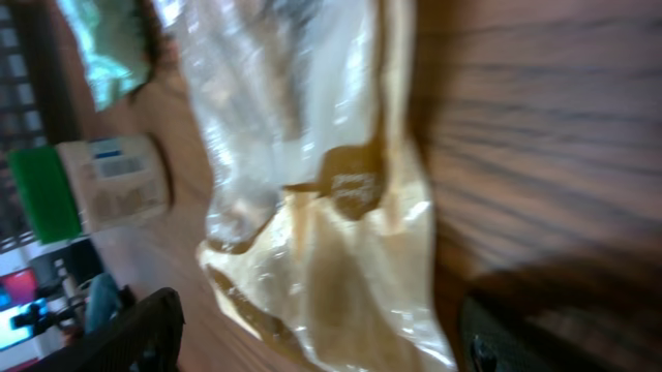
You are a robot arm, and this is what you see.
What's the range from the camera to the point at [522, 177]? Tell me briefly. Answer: It's about 77 millimetres away.
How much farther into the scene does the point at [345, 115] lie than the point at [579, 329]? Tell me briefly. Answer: Roughly 25 millimetres.
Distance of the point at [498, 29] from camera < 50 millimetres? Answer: No.
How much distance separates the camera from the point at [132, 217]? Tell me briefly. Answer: Depth: 247 millimetres.
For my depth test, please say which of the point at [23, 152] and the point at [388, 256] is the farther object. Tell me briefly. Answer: My answer is the point at [23, 152].
